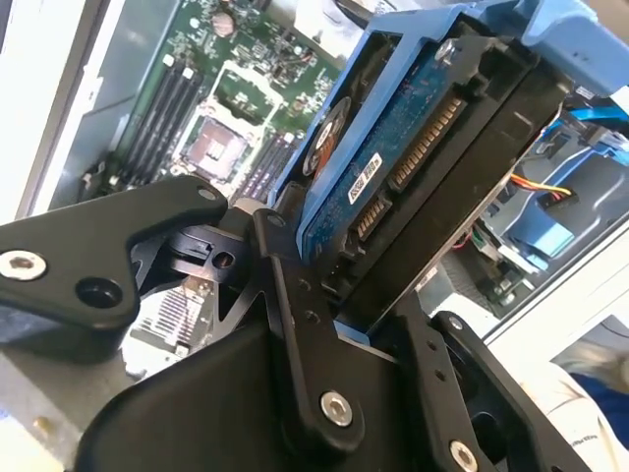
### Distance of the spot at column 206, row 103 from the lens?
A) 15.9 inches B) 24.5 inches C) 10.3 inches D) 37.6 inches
A) 15.9 inches

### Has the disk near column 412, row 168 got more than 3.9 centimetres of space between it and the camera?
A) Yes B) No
A) Yes

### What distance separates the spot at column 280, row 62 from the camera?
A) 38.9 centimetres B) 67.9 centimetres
A) 38.9 centimetres

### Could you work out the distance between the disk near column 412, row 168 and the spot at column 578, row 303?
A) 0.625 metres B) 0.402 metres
A) 0.625 metres

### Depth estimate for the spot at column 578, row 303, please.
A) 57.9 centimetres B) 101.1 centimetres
A) 57.9 centimetres

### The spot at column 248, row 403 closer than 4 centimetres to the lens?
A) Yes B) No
B) No

